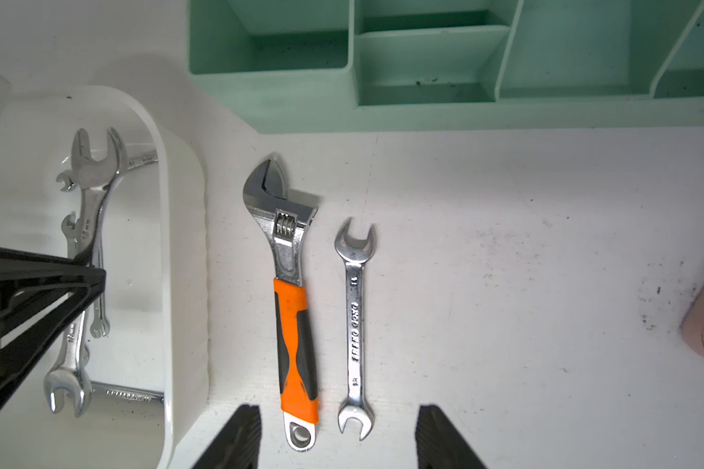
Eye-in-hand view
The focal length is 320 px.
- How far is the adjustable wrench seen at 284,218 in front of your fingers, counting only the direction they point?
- 15.0 cm.
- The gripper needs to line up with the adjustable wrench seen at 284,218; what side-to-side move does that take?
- 3.4 cm to the left.
